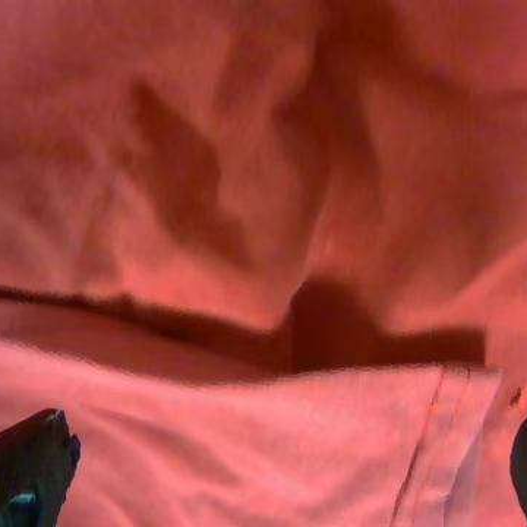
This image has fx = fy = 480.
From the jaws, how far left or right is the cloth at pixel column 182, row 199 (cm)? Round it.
left: 3
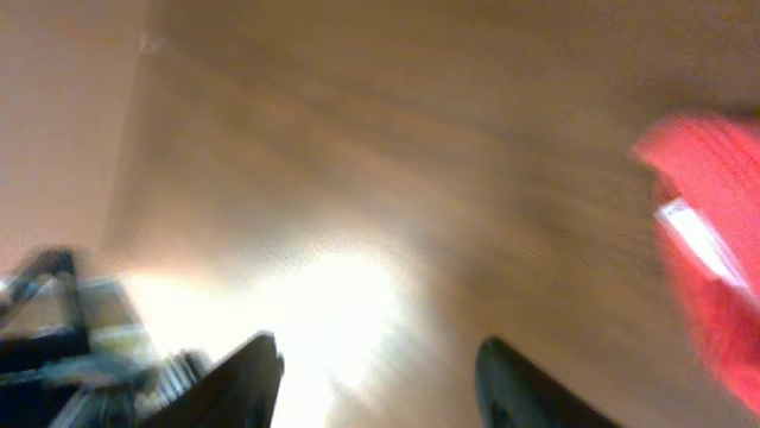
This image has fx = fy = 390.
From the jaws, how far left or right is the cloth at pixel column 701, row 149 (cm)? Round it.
right: 14
